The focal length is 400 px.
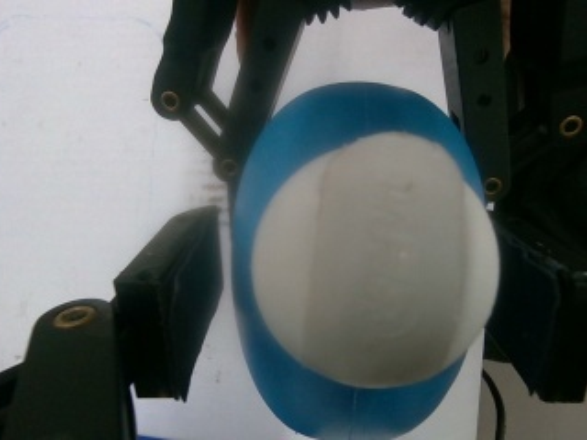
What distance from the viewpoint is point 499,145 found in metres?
0.096

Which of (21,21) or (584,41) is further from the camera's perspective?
(21,21)

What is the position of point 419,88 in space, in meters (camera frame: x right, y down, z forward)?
(0.109, -0.114, 0.342)

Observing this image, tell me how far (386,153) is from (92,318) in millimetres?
55

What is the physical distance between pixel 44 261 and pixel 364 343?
1.287ft

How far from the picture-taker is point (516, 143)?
10.1cm

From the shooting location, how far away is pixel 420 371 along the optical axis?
0.198 ft

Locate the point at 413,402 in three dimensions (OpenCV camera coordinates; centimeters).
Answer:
(2.4, 3.6, 7.8)

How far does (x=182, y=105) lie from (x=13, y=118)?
0.373 metres

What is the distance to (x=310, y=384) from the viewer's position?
2.94 inches

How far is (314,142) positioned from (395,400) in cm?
5.2

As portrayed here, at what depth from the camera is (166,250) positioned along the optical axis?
0.263 feet

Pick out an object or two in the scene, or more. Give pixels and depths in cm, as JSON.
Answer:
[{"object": "cap", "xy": [373, 275], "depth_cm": 5.7}]

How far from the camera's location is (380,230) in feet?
0.183

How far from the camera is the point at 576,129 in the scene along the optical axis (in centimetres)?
9.2

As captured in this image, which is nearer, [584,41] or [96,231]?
[584,41]

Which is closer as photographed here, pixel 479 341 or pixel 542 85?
pixel 542 85

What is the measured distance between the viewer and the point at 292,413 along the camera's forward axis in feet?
0.265
